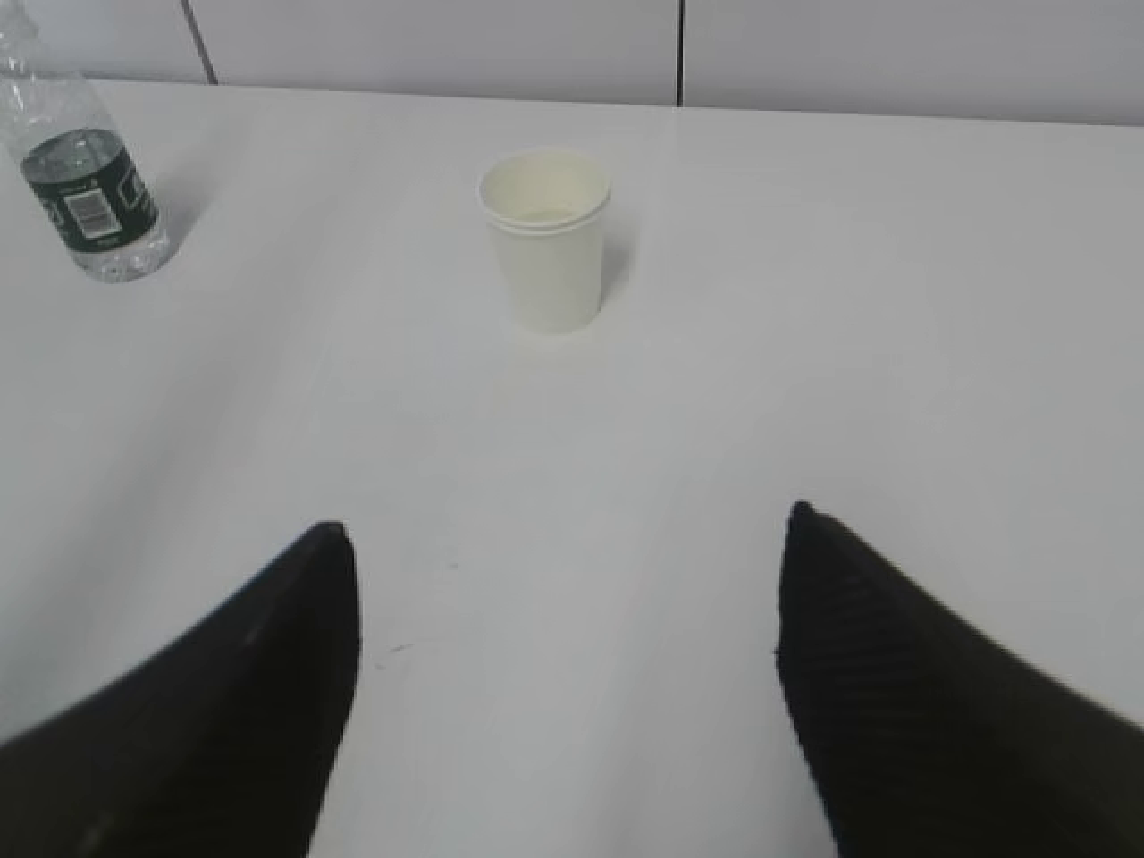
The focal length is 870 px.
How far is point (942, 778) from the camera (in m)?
0.077
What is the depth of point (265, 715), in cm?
8.6
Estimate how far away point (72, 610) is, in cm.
40.5
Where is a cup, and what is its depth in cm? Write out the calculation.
Position in the image: (547, 240)
Opposite edges: (532, 152), (582, 325)
Size in pixels = √((582 − 532)² + (325 − 152)²) = 180 px
Actual size ≈ 10.3 cm
Distance = focal length × actual size / size in pixels = 870 × 10.3 / 180 = 49.8 cm
